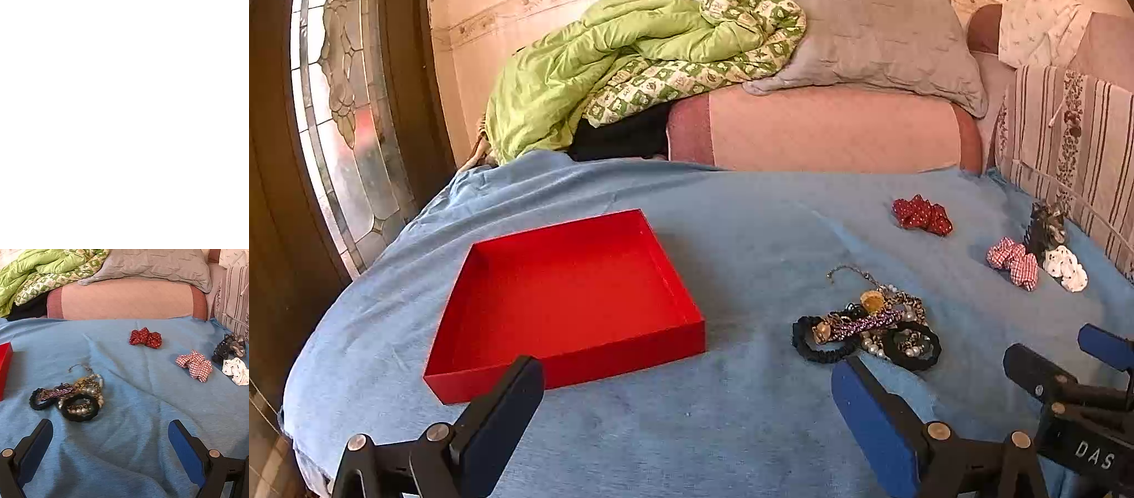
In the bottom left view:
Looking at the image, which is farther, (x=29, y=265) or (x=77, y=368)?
(x=29, y=265)

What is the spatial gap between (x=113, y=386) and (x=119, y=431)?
99 millimetres

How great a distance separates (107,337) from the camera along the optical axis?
18.37 inches

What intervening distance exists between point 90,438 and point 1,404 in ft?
0.646

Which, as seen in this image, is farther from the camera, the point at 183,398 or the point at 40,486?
the point at 183,398

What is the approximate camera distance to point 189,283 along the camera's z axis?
0.646 metres

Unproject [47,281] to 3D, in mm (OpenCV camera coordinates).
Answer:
(-357, -448, 572)

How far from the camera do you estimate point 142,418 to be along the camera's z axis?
22.5 centimetres

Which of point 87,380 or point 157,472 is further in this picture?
point 87,380

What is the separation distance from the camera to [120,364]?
35.0cm

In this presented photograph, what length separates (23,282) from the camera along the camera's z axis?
598 millimetres

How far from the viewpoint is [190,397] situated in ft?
0.870

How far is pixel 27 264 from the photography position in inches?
20.38

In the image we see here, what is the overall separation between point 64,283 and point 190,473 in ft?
2.600

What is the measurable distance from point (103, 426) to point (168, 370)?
20.0 cm

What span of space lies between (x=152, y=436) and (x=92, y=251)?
2.472ft

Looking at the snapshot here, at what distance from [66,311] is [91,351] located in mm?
386

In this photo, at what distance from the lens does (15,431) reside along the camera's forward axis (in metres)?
0.185

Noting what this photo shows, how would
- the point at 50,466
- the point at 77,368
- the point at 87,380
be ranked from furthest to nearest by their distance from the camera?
the point at 77,368, the point at 87,380, the point at 50,466

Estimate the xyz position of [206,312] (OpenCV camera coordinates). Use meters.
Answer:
(0.430, -0.317, 0.677)

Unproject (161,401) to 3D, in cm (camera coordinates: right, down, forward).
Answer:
(6.2, 4.6, 24.7)

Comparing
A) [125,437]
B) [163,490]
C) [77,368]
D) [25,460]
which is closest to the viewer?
[25,460]

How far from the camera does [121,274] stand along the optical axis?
59.6 centimetres
